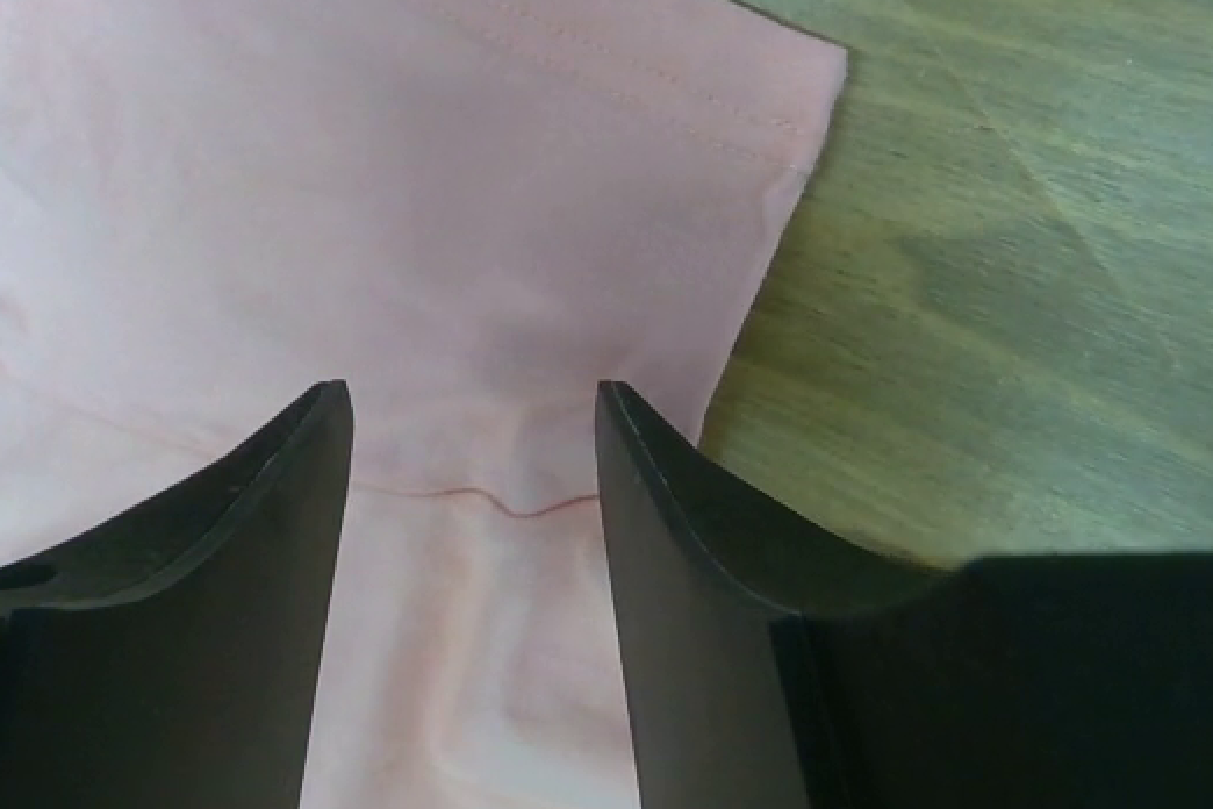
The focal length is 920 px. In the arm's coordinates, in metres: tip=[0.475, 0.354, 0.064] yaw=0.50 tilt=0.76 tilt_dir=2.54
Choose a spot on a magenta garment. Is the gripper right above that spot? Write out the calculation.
Magenta garment: pixel (326, 112)
Spot straight below the gripper: (560, 336)
Offset right in the picture ≈ -0.053 m
Offset up in the picture ≈ 0.045 m
Picture right, in the arm's axes = (cos(yaw), sin(yaw)) = (cos(0.50), sin(0.50)) = (0.878, 0.479)
Picture up, in the arm's axes = (-sin(yaw), cos(yaw)) = (-0.479, 0.878)
Move = offset right × picture right + offset up × picture up = -0.053 × (0.878, 0.479) + 0.045 × (-0.479, 0.878) = (-0.068, 0.014) m
Target = tip + move = (0.475, 0.354) + (-0.068, 0.014) = (0.407, 0.368) m
Distance to move = √((-0.068)² + 0.014²) = 0.069 m
Lined up (within 0.02 m)? 0.069 ≥ 0.02, so no
